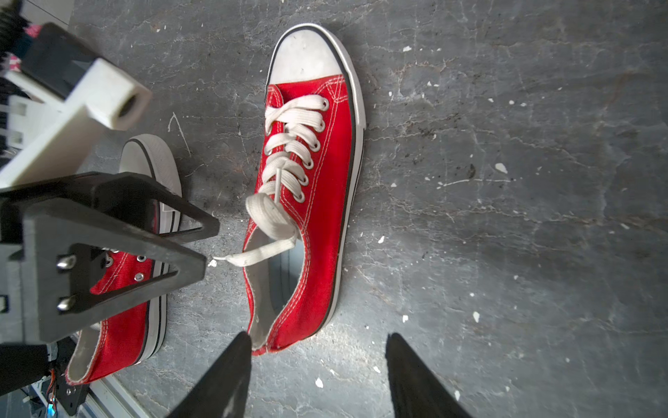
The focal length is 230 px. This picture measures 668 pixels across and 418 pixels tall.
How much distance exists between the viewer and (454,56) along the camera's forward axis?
0.636 feet

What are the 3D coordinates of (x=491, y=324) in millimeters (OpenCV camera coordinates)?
(125, 79, 172)

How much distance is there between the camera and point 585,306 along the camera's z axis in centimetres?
15.5

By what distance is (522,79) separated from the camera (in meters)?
0.176

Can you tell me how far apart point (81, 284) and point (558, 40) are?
1.106 ft

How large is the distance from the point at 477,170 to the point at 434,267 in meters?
0.079

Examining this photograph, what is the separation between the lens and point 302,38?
7.54 inches

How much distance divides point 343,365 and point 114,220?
19.7cm

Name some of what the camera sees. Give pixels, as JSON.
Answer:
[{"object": "insole", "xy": [287, 275]}, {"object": "loose lace", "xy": [269, 232]}]

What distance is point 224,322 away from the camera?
0.837 feet

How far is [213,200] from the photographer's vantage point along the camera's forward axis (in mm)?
273

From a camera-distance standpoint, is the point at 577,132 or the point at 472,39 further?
the point at 472,39

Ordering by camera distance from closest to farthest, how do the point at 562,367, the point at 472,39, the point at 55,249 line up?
the point at 55,249, the point at 562,367, the point at 472,39

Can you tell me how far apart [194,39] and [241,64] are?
0.092 meters

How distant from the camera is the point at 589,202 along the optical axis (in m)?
0.158

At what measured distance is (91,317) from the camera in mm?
126

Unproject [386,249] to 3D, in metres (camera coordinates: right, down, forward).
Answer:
(0.055, 0.032, 0.202)

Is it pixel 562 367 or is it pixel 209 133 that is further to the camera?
pixel 209 133
